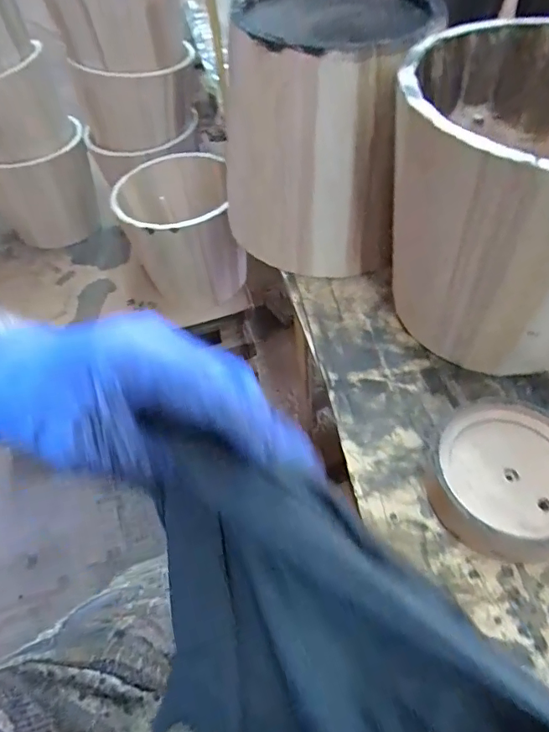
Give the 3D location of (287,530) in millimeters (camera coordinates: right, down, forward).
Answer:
(5, 61, 179)

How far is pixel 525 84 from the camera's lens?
380mm

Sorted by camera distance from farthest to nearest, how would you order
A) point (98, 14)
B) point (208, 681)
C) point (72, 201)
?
point (72, 201) > point (98, 14) > point (208, 681)

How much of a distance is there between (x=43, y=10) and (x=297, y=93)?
2.097 feet

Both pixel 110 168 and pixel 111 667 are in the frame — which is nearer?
pixel 111 667

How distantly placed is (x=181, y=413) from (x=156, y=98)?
0.859 m

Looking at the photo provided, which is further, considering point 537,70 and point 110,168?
point 110,168

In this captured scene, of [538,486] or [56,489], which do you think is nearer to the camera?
[538,486]

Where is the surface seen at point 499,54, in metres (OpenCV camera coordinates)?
(0.173, -0.240, 0.363)

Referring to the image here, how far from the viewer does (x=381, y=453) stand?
14.56 inches

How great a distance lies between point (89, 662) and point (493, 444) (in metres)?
0.362

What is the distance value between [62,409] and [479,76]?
15.53 inches

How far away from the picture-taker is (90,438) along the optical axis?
17.9cm

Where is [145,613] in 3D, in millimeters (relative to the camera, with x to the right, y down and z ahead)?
(-124, 238, 472)

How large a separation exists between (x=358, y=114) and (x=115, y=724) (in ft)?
1.655

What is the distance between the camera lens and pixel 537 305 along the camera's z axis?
318 mm

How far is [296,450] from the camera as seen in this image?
17.9cm

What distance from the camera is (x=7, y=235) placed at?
1097 mm

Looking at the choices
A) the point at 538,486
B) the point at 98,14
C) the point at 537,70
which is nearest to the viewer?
the point at 538,486

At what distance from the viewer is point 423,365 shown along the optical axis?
420mm

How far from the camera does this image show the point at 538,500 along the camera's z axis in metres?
0.321

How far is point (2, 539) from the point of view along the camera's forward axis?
106.9 centimetres
